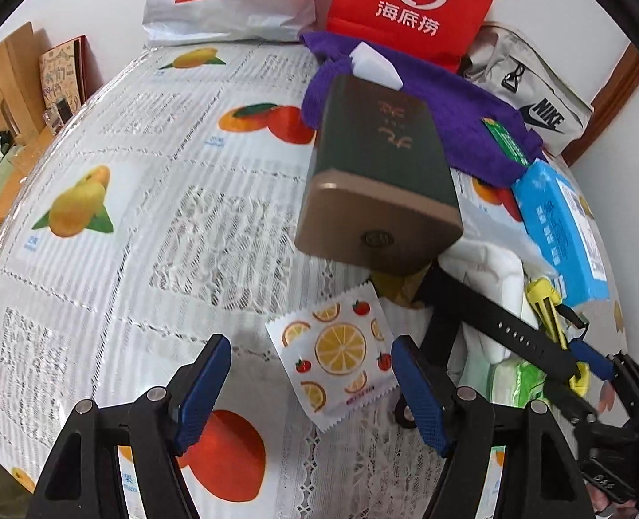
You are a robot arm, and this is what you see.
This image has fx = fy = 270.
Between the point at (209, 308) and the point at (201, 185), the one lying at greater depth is the point at (201, 185).
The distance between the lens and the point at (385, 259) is 155mm.
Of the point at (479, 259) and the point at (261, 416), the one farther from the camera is the point at (479, 259).
